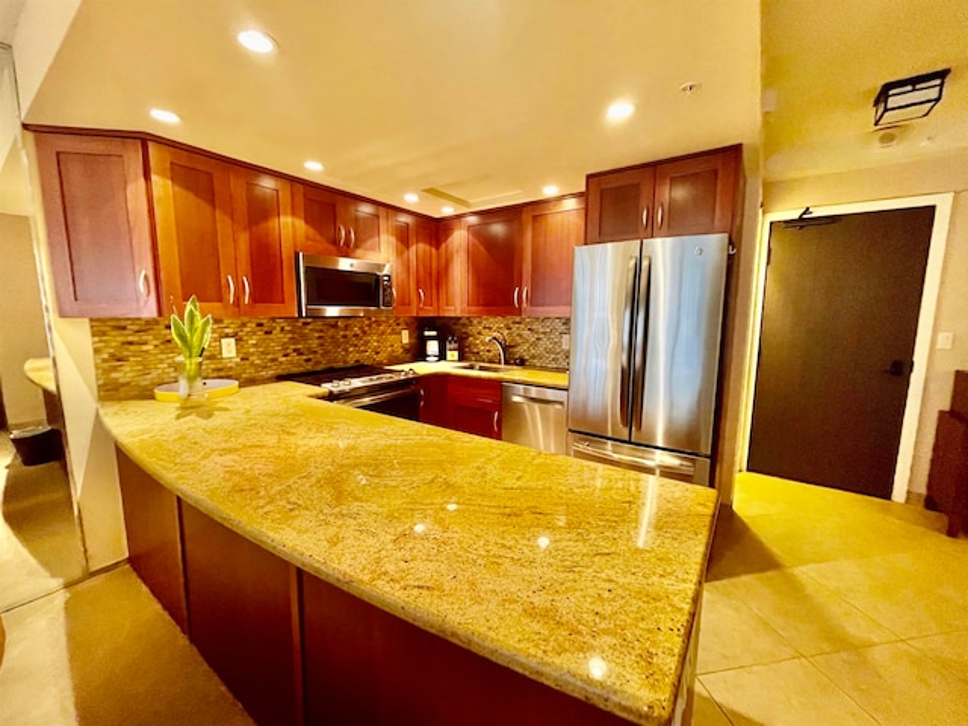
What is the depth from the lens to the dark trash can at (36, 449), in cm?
216.2
